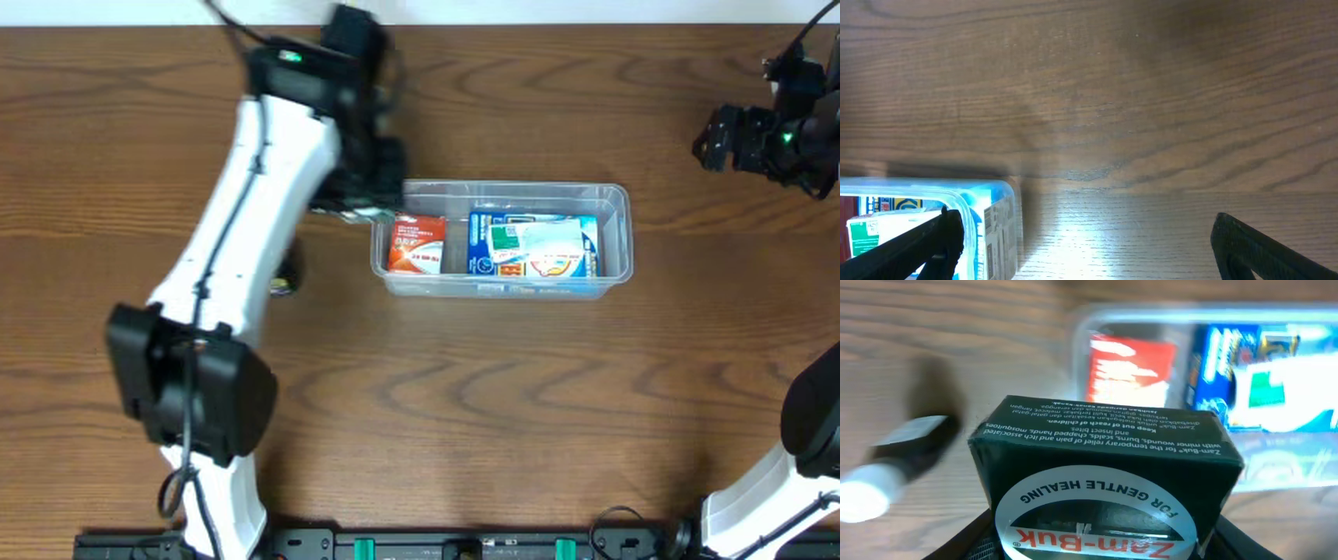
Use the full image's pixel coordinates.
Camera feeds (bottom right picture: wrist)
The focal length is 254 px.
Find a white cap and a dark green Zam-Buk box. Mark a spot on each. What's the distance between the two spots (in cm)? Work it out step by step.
White cap: pixel (867, 495), depth ≈ 15.0 cm
Dark green Zam-Buk box: pixel (1105, 455), depth ≈ 5.7 cm
Gap in the image plane ≈ 14.3 cm
Depth gap = 15.0 - 5.7 = 9.3 cm
Straight-line distance = sqrt(gap in the image plane^2 + depth gap^2) = sqrt(14.3^2 + 9.3^2) = 17.1 cm
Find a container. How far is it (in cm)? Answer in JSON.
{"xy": [1275, 315], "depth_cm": 24.8}
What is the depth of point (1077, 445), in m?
0.06
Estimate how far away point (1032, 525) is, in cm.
6.9
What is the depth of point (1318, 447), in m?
0.30
